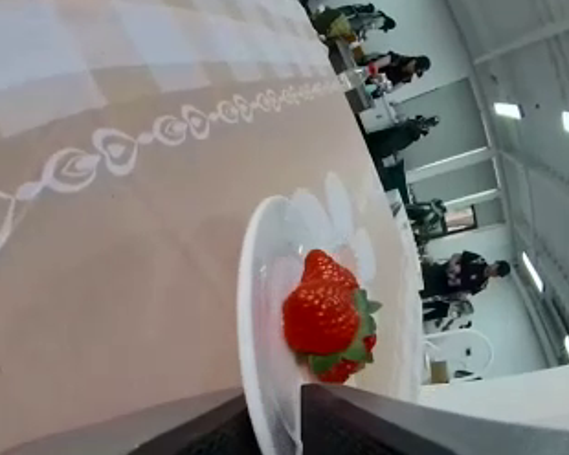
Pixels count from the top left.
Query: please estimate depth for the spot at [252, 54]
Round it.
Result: About 21 cm from the camera.
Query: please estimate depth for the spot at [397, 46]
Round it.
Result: About 441 cm from the camera.
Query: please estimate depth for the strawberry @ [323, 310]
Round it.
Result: About 13 cm from the camera.
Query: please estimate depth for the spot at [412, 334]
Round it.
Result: About 40 cm from the camera.
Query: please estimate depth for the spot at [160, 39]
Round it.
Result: About 13 cm from the camera.
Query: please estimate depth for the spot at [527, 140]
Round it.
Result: About 343 cm from the camera.
